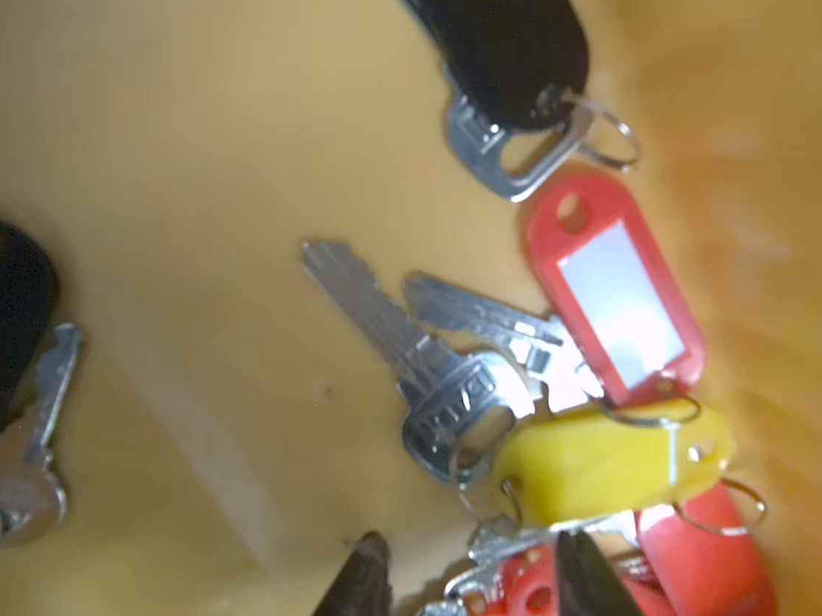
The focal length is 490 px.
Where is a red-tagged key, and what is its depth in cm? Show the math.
Location: (596, 261)
Edges: (556, 181), (669, 397)
Span in the image = √((669 − 556)² + (397 − 181)²) = 244 px
Actual span ≈ 4.7 cm
Distance from the camera = focal length × actual span ÷ span in the image = 490 × 4.7 ÷ 244 = 9.4 cm
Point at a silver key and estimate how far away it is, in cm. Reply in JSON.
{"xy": [455, 386], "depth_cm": 9.6}
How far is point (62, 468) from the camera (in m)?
0.088
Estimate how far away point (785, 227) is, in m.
0.075
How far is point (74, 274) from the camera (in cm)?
8.2
